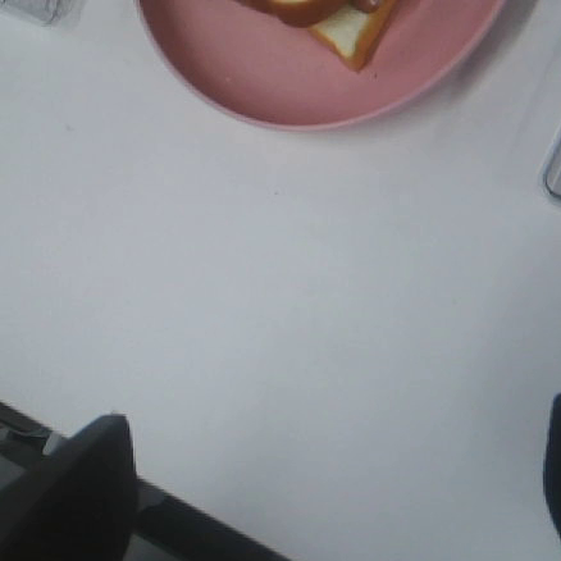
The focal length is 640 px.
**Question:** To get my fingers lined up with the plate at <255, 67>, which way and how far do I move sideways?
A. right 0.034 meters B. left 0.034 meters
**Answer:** B

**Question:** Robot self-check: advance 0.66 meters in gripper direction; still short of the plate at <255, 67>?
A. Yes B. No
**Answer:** B

